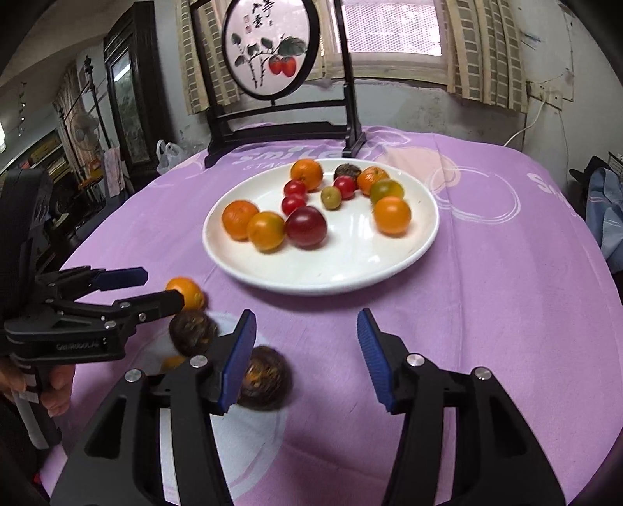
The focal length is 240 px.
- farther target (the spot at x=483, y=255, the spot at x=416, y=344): The spot at x=483, y=255.
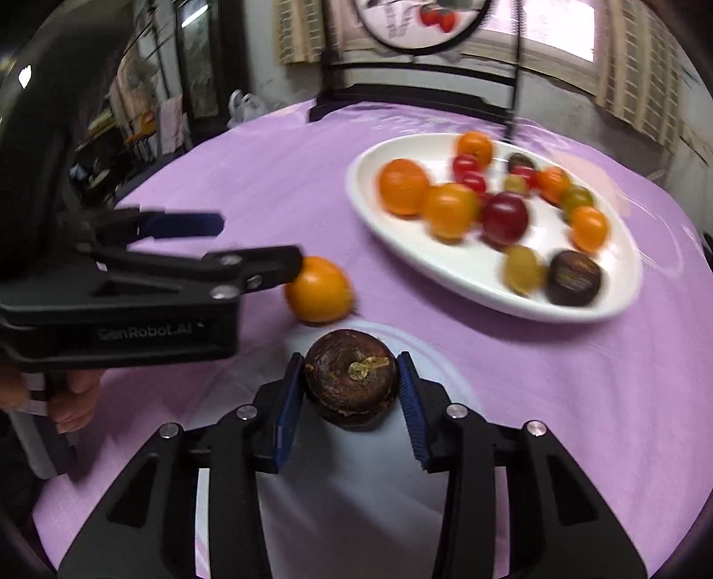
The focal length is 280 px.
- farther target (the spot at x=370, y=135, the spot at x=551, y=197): The spot at x=370, y=135.
